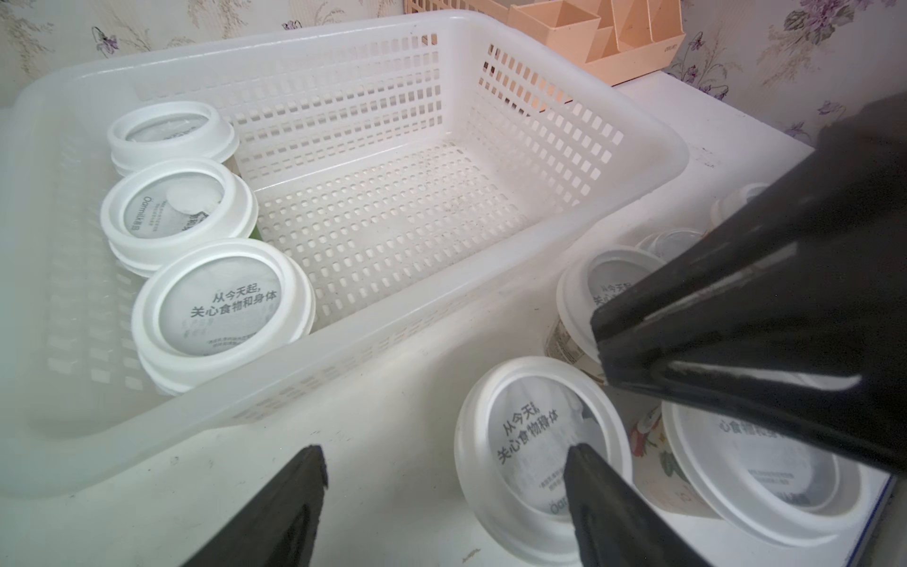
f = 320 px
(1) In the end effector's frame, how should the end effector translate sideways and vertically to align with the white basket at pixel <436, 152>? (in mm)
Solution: Go 13 mm left and 47 mm up.
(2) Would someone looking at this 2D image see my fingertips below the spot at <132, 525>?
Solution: No.
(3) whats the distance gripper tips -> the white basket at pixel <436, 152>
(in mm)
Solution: Close to 312 mm.
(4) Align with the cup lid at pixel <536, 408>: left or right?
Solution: The cup lid at pixel <536, 408>? right.
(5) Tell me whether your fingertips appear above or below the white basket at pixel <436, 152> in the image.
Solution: The fingertips appear below the white basket at pixel <436, 152> in the image.
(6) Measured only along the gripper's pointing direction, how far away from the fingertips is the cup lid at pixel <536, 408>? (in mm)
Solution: 34 mm forward.
